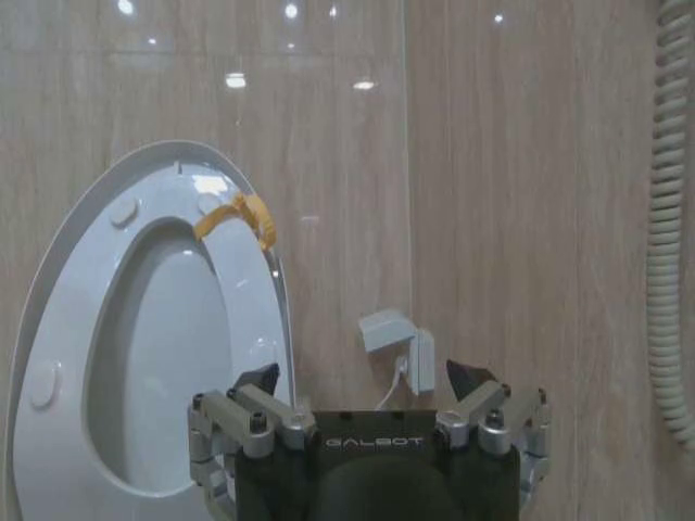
Input: How far off is the spot at (43, 49) from whoever took this picture?
Output: 763 millimetres.
Input: How far off is the spot at (311, 172) from whoever took this picture?
Output: 849 millimetres.
Input: How far off is the spot at (60, 329) from whoever took this picture?
Output: 488 millimetres.
Input: How far off is the spot at (158, 172) from whoever took this picture?
Output: 573 millimetres.
Input: How far off is the spot at (324, 403) from whoever took this picture?
Output: 866 millimetres.
Input: How far off is the spot at (129, 187) from whoever took this picture?
Output: 558 millimetres.
